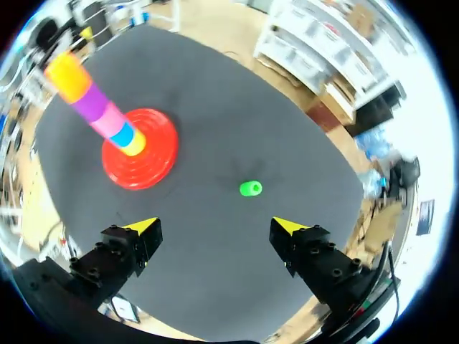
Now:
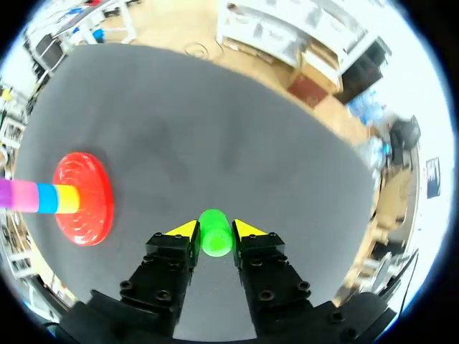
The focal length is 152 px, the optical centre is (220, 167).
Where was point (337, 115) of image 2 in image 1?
[345, 144]
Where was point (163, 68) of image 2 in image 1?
[231, 72]
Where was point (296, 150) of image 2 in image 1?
[310, 152]
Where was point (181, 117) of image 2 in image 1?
[242, 111]
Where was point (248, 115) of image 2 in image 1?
[284, 122]
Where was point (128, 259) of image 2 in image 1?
[174, 205]
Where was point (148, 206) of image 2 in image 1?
[208, 162]
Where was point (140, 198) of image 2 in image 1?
[204, 156]
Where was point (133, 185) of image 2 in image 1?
[199, 145]
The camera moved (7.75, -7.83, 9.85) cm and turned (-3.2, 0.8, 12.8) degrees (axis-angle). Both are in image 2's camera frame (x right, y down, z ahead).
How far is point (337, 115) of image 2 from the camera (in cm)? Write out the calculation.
In image 1: (345, 144)
Lens distortion: too large to triangulate
Estimated depth ≈ 118.0 cm
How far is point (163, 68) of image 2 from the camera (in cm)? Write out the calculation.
In image 1: (231, 72)
Lens distortion: too large to triangulate
Estimated depth ≈ 23.9 cm
